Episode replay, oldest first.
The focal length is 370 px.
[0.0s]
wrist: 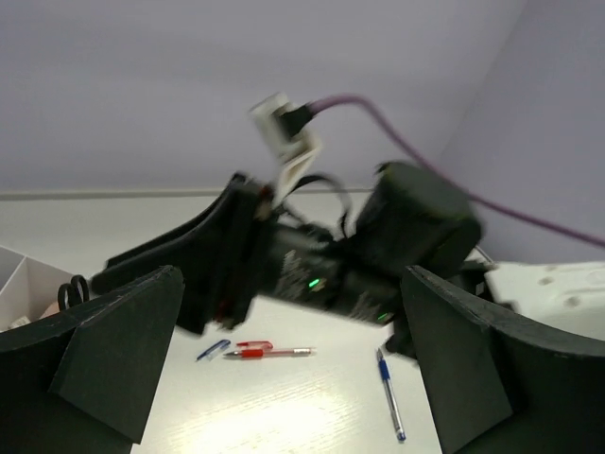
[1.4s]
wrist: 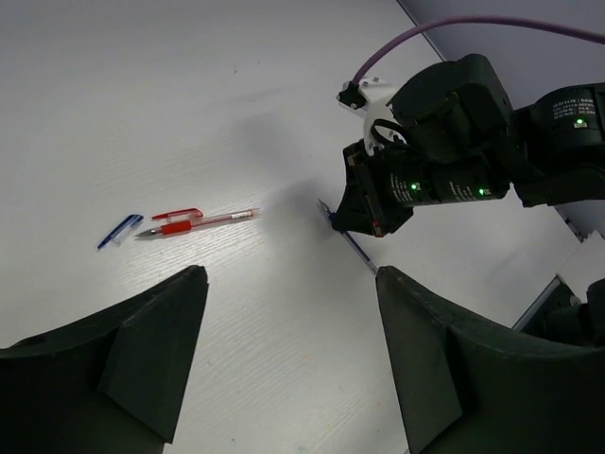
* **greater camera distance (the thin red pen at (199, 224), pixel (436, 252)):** Pixel (436, 252)
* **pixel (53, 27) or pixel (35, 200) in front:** Pixel (35, 200)
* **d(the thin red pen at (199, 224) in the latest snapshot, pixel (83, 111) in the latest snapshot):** 6.9in
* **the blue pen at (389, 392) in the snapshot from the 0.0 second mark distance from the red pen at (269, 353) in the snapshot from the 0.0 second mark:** 7.1in
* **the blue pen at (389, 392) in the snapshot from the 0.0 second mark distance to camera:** 20.6in
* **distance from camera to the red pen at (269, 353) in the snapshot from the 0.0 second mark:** 20.4in
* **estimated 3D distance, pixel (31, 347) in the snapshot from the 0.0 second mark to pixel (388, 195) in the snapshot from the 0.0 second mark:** 7.2in
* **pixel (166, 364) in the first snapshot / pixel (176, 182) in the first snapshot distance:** 16.1in
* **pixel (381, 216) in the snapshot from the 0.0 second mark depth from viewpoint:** 8.7in
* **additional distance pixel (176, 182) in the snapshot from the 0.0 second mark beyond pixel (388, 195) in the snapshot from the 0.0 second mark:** 21.5in
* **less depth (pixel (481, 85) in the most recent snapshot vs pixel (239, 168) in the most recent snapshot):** Pixel (481, 85) in the most recent snapshot
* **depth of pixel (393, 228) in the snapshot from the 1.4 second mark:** 15.3in
